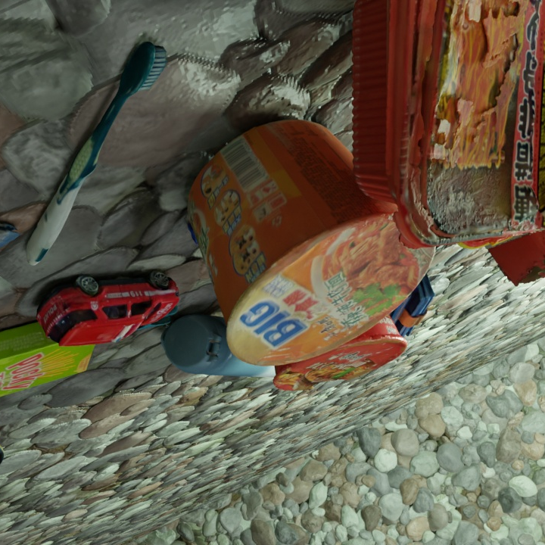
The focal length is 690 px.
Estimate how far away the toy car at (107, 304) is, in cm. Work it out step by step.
Opposite edges: (37, 312), (179, 301)
Physical size: about 11.5 cm
Size in the image = sqrt((179 - 37)^2 + (312 - 301)^2) = 142 px
Distance from the camera = focal length * physical size / size in the image = 690 * 11.5 / 142 = 55.9 cm
